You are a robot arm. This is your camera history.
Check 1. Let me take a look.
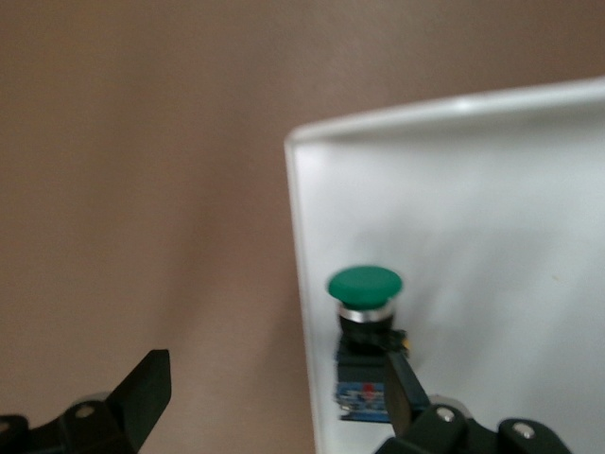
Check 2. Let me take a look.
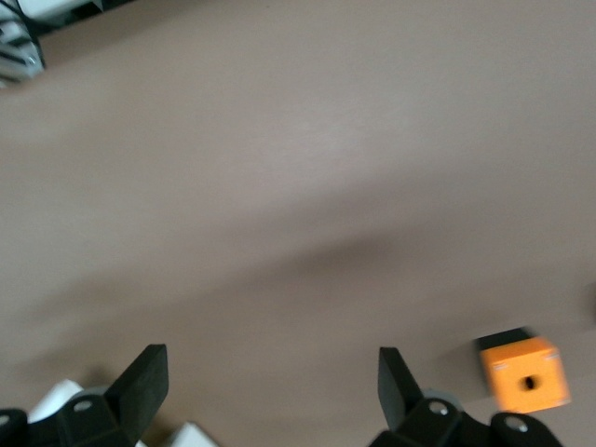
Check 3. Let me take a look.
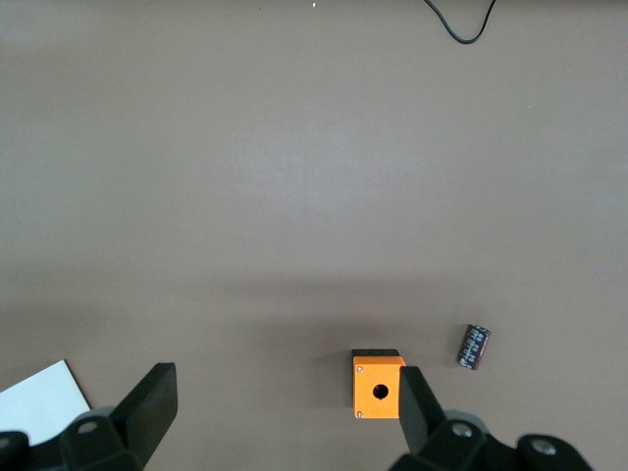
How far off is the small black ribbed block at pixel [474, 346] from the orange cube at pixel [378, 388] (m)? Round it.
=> 0.16 meters or so.
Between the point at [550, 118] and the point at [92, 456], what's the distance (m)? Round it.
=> Somewhere around 0.66 meters.
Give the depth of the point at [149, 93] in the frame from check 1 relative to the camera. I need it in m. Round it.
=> Roughly 0.29 meters.
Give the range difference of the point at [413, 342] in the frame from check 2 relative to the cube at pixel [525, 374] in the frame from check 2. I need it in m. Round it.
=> Estimated 0.07 meters.
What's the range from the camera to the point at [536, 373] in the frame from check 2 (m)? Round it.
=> About 0.44 meters from the camera.
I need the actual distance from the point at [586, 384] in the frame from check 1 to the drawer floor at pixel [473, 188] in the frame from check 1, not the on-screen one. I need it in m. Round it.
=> About 0.12 meters, straight-line.
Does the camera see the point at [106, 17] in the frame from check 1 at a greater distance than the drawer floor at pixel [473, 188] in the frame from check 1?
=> Yes
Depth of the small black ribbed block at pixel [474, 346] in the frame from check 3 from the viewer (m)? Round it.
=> The camera is 0.56 meters from the small black ribbed block at pixel [474, 346] in the frame from check 3.
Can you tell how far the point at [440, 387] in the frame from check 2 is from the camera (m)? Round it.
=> The point at [440, 387] in the frame from check 2 sits about 0.53 meters away.
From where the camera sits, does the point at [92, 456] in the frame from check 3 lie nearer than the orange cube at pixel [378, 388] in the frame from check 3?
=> Yes
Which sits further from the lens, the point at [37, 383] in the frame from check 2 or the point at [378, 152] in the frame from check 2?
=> the point at [37, 383] in the frame from check 2
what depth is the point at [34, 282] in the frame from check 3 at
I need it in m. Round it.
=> Somewhere near 0.59 meters.
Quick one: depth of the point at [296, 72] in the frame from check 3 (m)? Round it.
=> I'd estimate 0.56 meters.
